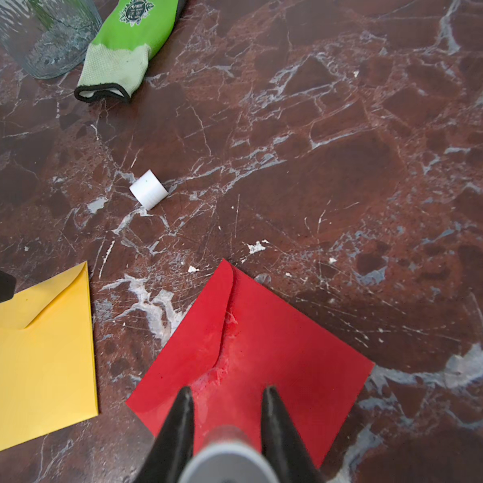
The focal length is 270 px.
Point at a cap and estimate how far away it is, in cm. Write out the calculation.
Pixel: (148, 189)
Opposite edges: (136, 200), (159, 181)
Span in pixels = √((159 − 136)² + (200 − 181)²) = 30 px
Real span ≈ 2.3 cm
Depth = focal length × real span / span in pixels = 270 × 2.3 / 30 = 20.7 cm
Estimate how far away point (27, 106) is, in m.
0.348
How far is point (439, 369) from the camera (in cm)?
14.6
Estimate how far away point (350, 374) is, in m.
0.155
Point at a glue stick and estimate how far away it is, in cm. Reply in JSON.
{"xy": [227, 443], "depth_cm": 7.2}
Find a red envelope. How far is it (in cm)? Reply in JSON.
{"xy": [250, 334], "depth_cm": 17.4}
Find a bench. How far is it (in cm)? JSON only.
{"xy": [434, 167], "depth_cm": 18.6}
